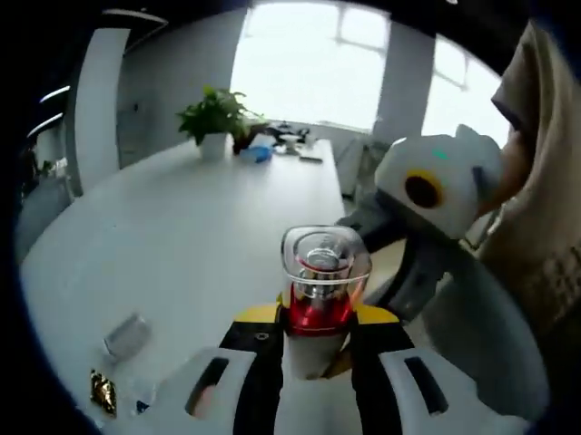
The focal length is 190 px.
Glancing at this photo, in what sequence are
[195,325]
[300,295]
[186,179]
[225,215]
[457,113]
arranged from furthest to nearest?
[457,113] → [186,179] → [225,215] → [195,325] → [300,295]

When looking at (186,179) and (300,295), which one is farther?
(186,179)

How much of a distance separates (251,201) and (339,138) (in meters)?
1.727

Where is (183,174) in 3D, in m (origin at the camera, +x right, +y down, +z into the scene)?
(-0.487, -0.188, 0.616)

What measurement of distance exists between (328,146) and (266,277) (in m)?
1.273

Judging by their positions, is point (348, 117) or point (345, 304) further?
point (348, 117)

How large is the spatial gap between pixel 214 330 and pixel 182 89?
2709 mm

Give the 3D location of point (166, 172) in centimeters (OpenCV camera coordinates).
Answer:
(-60.0, -21.1, 62.5)

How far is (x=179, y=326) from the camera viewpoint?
0.613 feet

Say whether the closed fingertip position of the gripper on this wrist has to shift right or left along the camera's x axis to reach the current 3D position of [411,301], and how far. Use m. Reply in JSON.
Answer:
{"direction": "right", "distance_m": 0.071}

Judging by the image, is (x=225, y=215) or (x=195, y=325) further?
(x=225, y=215)

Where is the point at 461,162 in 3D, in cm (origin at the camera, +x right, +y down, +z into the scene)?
(8.7, -3.5, 8.1)

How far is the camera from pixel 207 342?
183mm

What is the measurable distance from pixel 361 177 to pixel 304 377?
6.593 feet

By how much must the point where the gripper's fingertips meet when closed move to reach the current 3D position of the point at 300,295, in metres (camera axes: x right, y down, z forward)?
(-0.002, -0.017, -0.041)

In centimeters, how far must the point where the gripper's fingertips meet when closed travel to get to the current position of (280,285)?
17.1

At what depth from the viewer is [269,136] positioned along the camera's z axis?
78.0 centimetres

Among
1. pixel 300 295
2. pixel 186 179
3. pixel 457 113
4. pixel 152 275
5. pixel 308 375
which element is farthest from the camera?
pixel 457 113

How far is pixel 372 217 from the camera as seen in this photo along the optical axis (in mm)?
147

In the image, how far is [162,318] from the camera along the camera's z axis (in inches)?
7.35

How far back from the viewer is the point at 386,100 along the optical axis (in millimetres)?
1695

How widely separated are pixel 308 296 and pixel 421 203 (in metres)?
0.086

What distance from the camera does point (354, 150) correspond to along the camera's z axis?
1.906 m

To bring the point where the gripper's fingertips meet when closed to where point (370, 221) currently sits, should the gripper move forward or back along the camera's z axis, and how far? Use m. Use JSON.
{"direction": "forward", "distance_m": 0.021}

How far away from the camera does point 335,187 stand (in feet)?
2.164

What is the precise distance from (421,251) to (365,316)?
6.9cm

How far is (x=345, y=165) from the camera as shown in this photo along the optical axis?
200.1 cm
